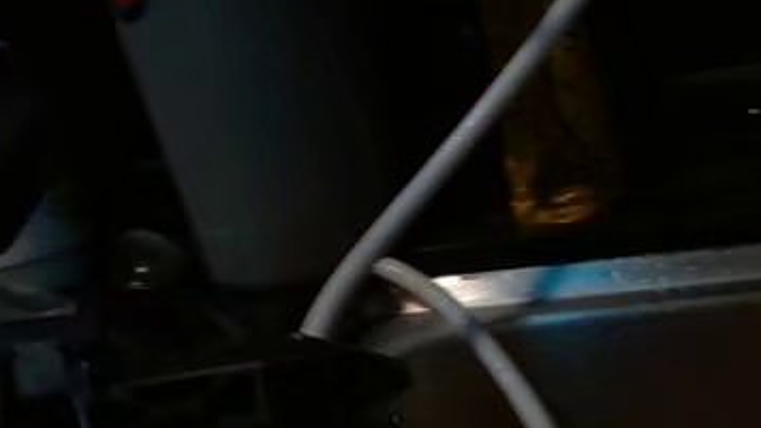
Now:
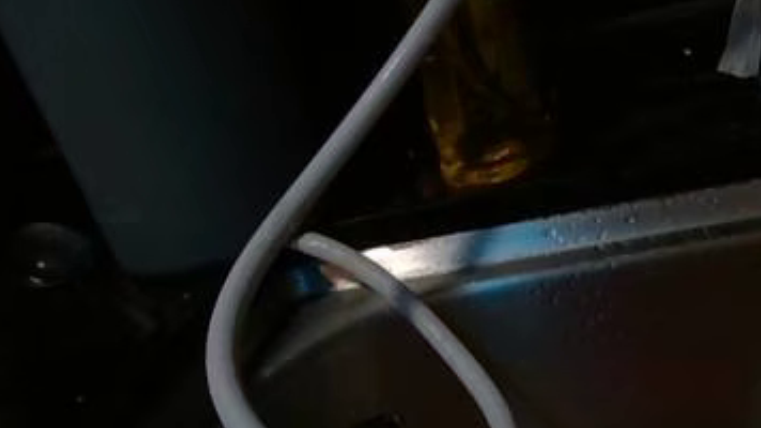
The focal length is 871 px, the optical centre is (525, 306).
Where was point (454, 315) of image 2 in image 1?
[516, 346]
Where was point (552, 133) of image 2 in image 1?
[620, 180]
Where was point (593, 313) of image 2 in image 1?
[647, 353]
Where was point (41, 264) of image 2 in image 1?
[141, 268]
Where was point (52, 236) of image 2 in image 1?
[150, 243]
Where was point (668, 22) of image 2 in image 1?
[737, 83]
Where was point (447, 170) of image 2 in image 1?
[518, 207]
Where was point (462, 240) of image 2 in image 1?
[529, 275]
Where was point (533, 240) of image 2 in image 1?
[595, 280]
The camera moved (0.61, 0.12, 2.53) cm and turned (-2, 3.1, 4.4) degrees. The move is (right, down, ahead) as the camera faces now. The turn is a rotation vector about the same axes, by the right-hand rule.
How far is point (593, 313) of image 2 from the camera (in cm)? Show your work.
Match in image 1: (647, 353)
Lens distortion: small
Without the rotation = (647, 353) rotated by (2, -3.1, -4.4) degrees = (601, 315)
Shift in x = 601 - 593 = 8 px, too small to triangulate
Depth by eye ~ 39.7 cm
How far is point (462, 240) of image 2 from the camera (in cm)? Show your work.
Match in image 1: (529, 275)
Lens distortion: small
Without the rotation = (529, 275) rotated by (2, -3.1, -4.4) degrees = (478, 246)
Shift in x = 478 - 462 = 16 px
Pixels from centre = 478 - 525 = -47 px
Depth = (focal length * move right - pixels from centre * move ahead) / shift = (871 * 0.61 - (-47) * 2.53) / 16 = (531.31 - (-118.91)) / 16 = 650.22 / 16 = 40.6 cm
